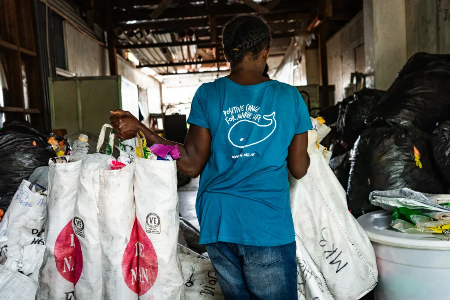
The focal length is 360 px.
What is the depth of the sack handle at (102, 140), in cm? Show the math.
Endpoints: (110, 125), (106, 153)
Real size ≈ 11.0 cm
Apparent size = √((110 - 106)² + (153 - 125)²) = 28 px
Depth = focal length × real size / apparent size = 360 × 11.0 / 28 = 141.4 cm
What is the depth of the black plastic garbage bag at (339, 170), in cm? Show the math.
Endpoints: (344, 153), (345, 190)
Real size ≈ 26.6 cm
Apparent size = √((345 - 344)² + (190 - 153)²) = 37 px
Depth = focal length × real size / apparent size = 360 × 26.6 / 37 = 258.8 cm
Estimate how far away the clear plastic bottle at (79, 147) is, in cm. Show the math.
Endpoints: (84, 134), (76, 161)
Real size ≈ 10.5 cm
Apparent size = √((84 - 76)² + (161 - 134)²) = 28 px
Depth = focal length × real size / apparent size = 360 × 10.5 / 28 = 135.0 cm
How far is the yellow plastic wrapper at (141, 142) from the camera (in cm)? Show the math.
Endpoints: (141, 132), (140, 157)
Real size ≈ 8.5 cm
Apparent size = √((141 - 140)² + (157 - 132)²) = 25 px
Depth = focal length × real size / apparent size = 360 × 8.5 / 25 = 122.4 cm
